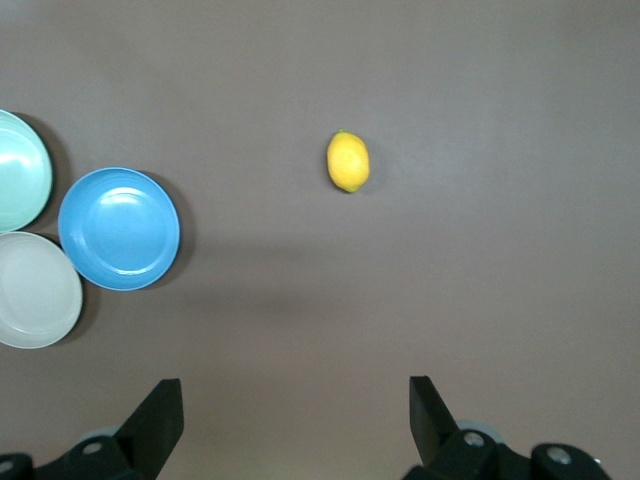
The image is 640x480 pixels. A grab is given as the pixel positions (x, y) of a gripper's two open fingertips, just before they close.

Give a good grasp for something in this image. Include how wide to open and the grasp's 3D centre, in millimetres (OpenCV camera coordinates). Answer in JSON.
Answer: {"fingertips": [[321, 162], [374, 161]], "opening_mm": 80, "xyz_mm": [38, -119, 578]}

